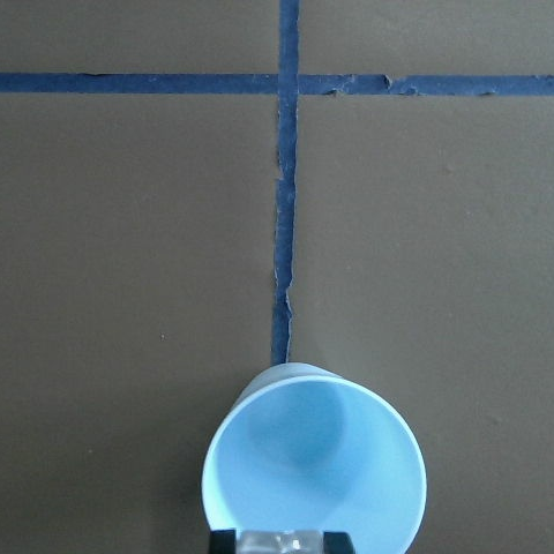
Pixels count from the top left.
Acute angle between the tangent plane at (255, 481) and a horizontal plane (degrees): 78
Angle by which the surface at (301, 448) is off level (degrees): 11
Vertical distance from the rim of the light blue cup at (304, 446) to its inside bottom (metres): 0.08
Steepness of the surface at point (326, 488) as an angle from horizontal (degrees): 73
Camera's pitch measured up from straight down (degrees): 3
